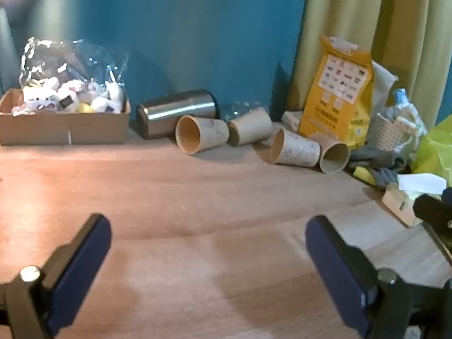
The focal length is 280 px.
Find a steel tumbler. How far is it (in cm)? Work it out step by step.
Position in the image: (176, 118)
Edge pixels: (137, 123), (216, 104)
Size in the image = √((216 - 137)² + (123 - 104)²) = 81 px
Physical size ≈ 16.8 cm
Depth = focal length × physical size / size in the image = 280 × 16.8 / 81 = 58.1 cm
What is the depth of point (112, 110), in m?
0.50
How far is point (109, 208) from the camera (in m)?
0.35
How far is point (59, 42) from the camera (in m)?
0.45
